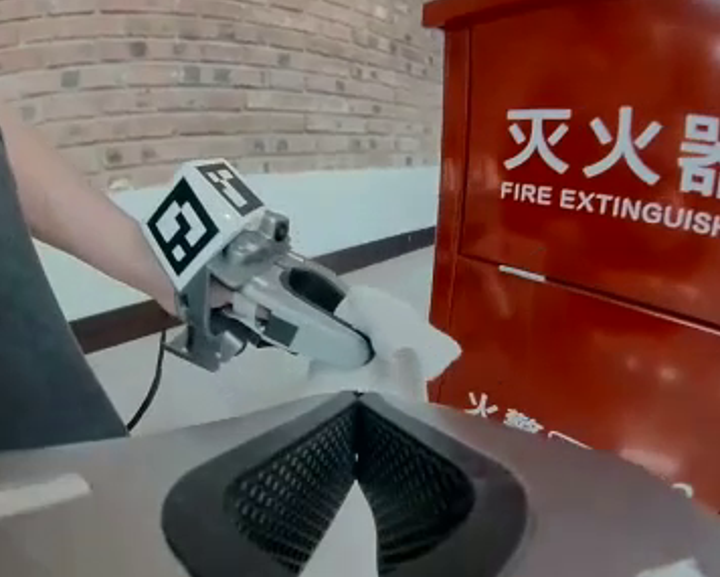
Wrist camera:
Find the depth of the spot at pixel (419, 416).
The spot at pixel (419, 416) sits about 9.5 centimetres away.
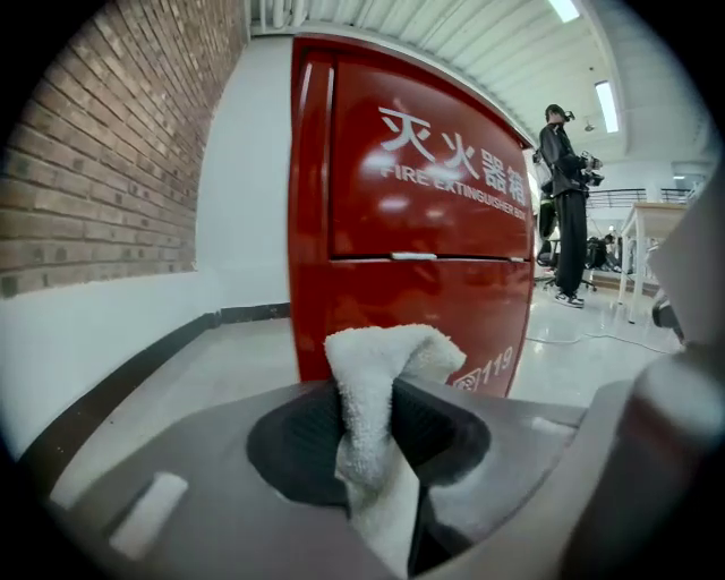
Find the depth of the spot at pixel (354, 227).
The spot at pixel (354, 227) sits about 11.1 centimetres away.
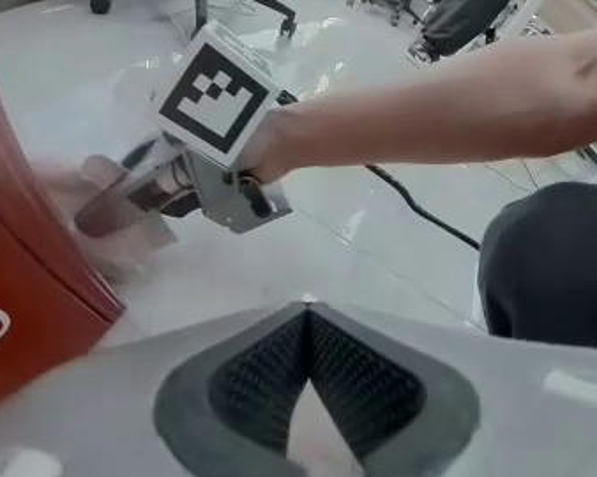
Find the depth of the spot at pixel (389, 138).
The spot at pixel (389, 138) sits about 18.6 centimetres away.
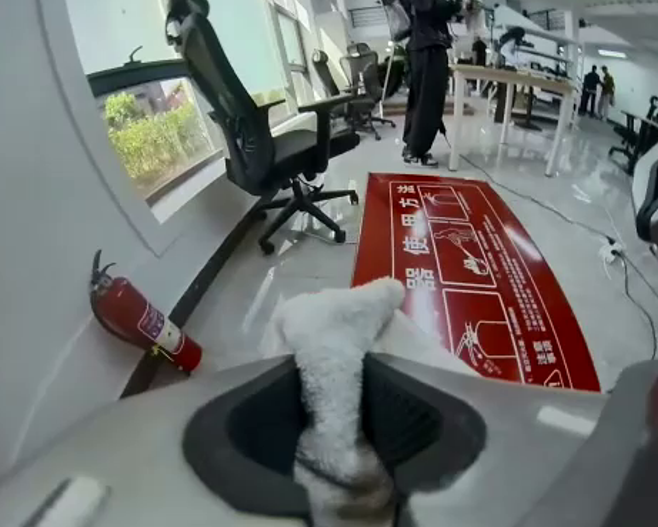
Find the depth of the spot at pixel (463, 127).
The spot at pixel (463, 127) sits about 243.0 centimetres away.
